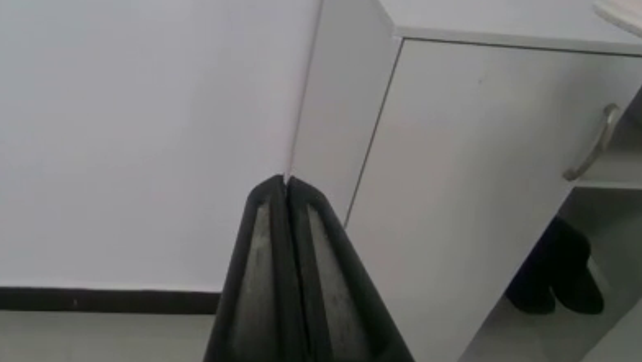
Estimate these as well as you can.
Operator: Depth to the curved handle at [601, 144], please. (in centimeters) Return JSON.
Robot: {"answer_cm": 41.6}
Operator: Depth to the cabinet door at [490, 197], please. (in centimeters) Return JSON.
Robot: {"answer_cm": 43.8}
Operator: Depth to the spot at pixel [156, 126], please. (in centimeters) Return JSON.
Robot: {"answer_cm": 57.1}
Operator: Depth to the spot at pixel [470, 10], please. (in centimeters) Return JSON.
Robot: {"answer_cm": 36.7}
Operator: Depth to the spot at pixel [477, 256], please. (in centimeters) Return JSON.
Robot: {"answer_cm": 48.5}
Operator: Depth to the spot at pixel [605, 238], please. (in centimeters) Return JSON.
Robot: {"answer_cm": 66.0}
